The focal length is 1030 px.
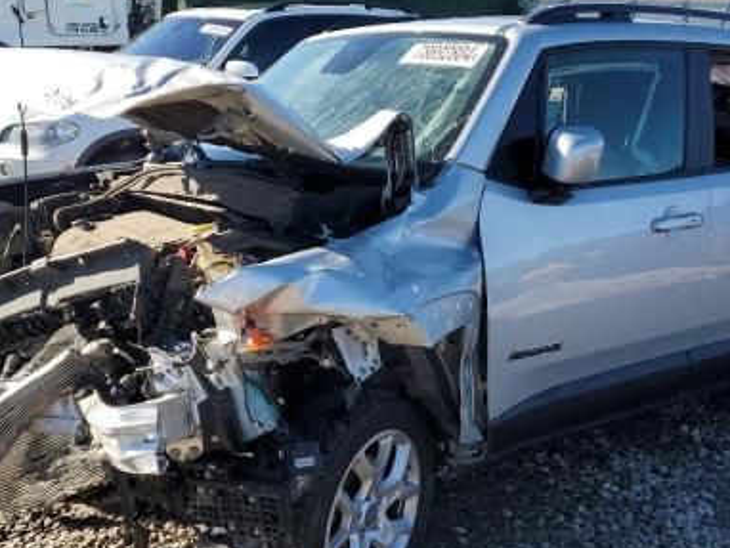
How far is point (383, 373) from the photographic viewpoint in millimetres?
3271

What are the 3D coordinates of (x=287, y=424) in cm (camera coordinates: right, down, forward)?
(-23, 45, 306)

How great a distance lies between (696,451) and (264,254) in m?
2.45

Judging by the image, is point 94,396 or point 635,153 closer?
point 94,396

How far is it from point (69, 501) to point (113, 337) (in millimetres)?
736

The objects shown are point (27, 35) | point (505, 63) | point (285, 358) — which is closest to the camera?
point (285, 358)

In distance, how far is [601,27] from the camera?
4.14 m

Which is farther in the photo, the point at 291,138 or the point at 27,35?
the point at 27,35

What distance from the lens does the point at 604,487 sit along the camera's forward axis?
424cm

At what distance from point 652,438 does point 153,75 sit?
9.46ft

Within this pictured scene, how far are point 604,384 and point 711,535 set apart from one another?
0.72 m

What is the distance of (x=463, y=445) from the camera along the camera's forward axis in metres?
3.51

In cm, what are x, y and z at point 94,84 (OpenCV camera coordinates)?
(-84, -59, 334)

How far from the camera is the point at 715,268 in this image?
4.30m

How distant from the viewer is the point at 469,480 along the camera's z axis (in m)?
4.34

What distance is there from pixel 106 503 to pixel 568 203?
2037 millimetres

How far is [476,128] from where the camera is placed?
3.67 meters

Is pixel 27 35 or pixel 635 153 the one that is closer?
pixel 635 153

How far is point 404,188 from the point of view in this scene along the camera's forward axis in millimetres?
3446

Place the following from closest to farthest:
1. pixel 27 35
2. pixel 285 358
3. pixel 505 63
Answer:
pixel 285 358, pixel 505 63, pixel 27 35

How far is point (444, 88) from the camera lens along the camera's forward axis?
12.9ft

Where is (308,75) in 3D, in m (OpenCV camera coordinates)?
(-0.24, -0.88, 4.66)

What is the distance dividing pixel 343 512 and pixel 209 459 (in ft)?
1.58
